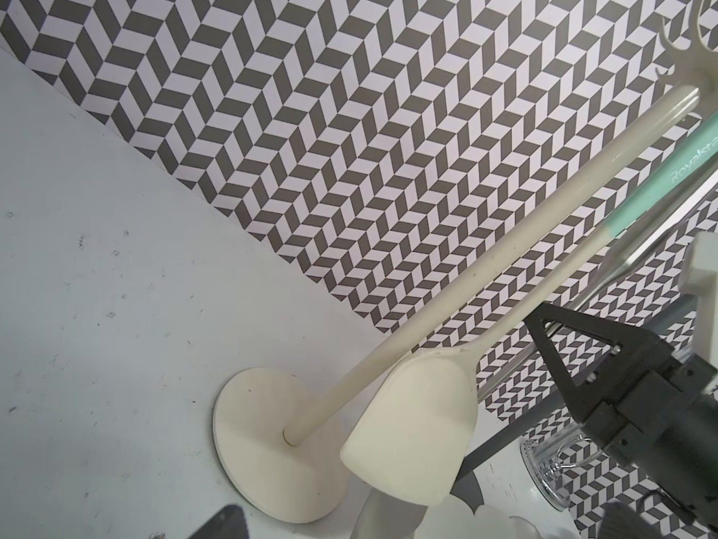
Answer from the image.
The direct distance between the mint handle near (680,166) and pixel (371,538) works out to 33.4 cm.
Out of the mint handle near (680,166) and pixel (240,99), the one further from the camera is pixel (240,99).
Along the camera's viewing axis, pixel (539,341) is 23.9 cm out.
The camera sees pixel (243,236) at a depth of 51.4 cm.
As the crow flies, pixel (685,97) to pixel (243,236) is 46.6 cm.
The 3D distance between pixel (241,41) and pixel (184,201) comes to 18.2 cm.
